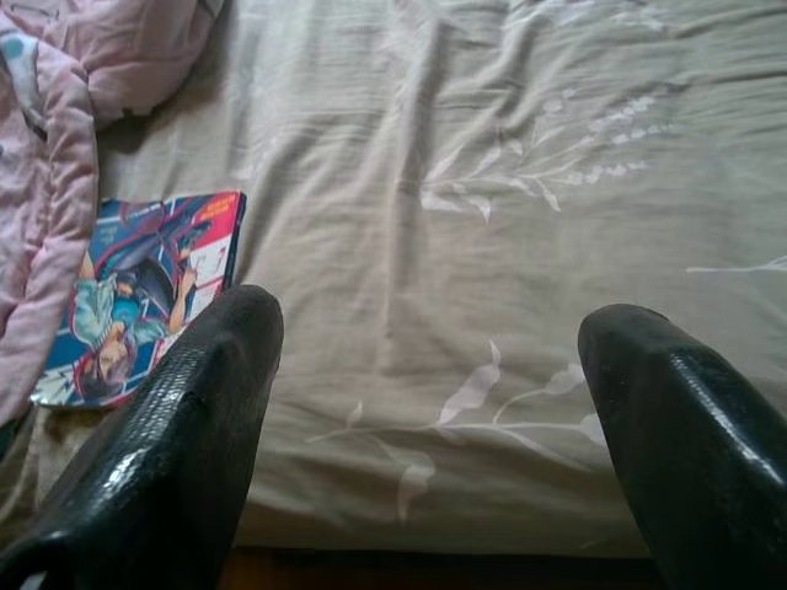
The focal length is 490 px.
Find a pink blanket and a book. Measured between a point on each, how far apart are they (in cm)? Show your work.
Pink blanket: pixel (83, 62), depth ≈ 54.1 cm
Book: pixel (160, 258), depth ≈ 45.8 cm
Gap across the image ≈ 25.8 cm
Depth gap = 54.1 − 45.8 = 8.3 cm
Total distance = √(gap across the image² + depth gap²) = √(25.8² + 8.3²) = 27.1 cm
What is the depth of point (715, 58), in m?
0.446
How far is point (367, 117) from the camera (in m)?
0.498
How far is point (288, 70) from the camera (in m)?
0.553
